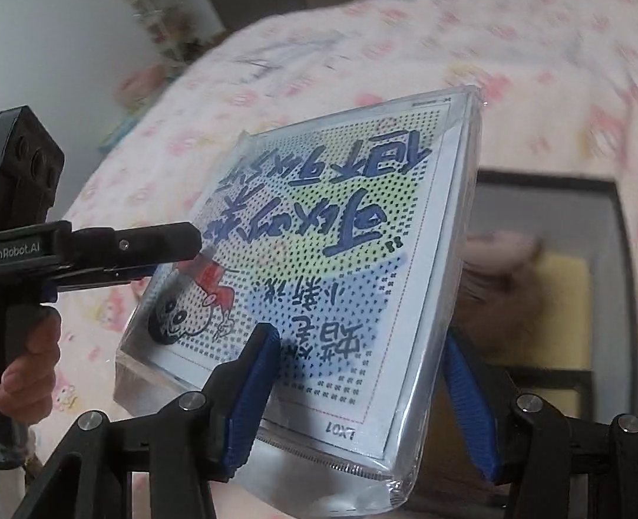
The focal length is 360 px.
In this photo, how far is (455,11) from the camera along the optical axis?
745 mm

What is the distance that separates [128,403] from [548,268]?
320 millimetres

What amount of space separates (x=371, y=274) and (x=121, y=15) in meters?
2.43

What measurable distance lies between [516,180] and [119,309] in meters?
0.61

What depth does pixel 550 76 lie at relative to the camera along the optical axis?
35.5cm

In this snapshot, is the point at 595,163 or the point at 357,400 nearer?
the point at 357,400

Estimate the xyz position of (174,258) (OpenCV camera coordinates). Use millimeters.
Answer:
(-72, 0, 170)

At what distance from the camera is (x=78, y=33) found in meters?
1.43

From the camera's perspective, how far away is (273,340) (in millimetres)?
113

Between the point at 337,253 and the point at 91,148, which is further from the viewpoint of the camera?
the point at 91,148

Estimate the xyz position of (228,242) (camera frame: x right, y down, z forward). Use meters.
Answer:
(-0.045, -0.008, 0.176)

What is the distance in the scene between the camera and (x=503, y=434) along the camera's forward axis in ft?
0.22

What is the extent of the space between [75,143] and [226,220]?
6.748ft

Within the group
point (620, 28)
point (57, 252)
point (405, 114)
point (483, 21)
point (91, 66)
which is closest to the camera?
point (57, 252)

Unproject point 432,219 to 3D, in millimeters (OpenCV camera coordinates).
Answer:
(39, -14, 121)

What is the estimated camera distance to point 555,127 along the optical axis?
0.34m

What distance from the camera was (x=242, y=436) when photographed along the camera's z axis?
0.259 ft

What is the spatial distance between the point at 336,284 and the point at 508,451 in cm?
7.9

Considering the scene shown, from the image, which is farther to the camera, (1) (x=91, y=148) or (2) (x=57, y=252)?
(1) (x=91, y=148)

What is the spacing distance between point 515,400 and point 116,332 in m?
0.62

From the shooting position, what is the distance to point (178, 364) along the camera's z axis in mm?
148

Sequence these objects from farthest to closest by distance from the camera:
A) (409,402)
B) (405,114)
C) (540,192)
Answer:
(540,192)
(405,114)
(409,402)

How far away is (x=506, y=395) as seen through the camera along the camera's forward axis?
2.97 inches
